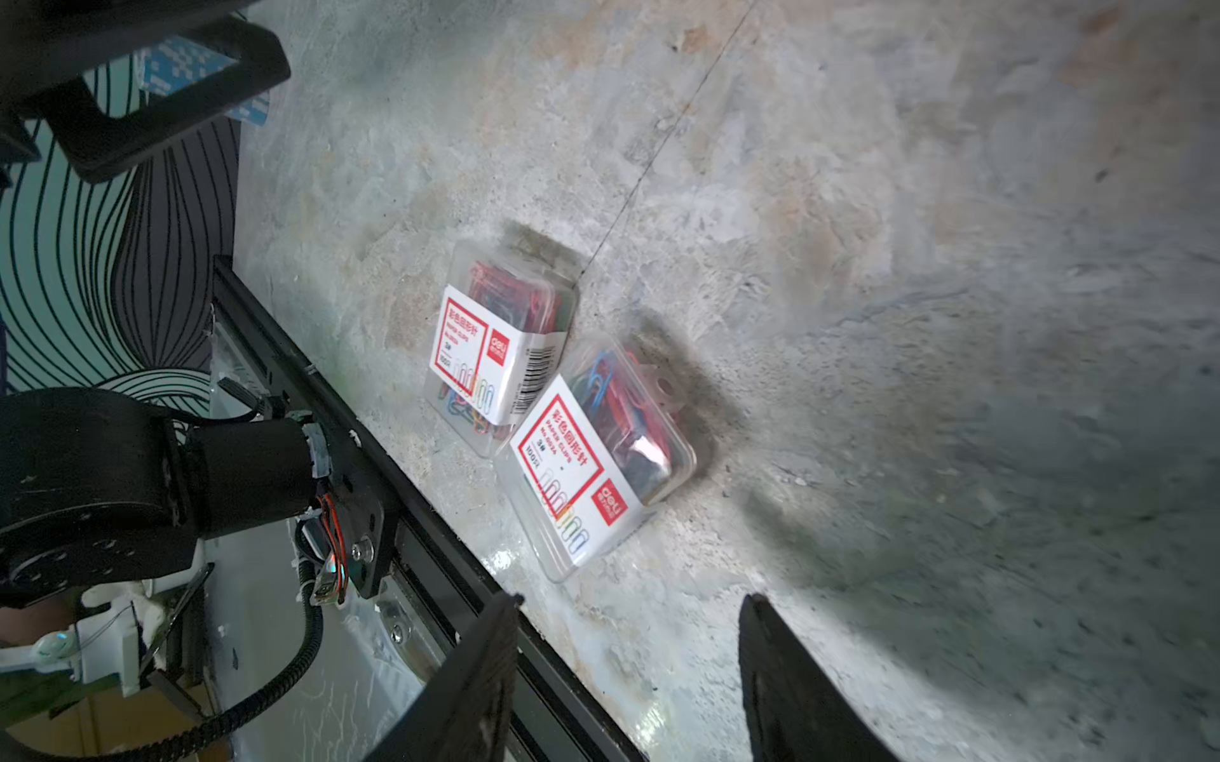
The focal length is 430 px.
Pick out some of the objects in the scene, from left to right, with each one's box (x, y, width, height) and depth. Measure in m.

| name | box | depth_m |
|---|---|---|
| clear plastic paperclip box | [424, 241, 152, 217] | 0.159 |
| clear plastic paperclip box | [494, 332, 202, 250] | 0.135 |

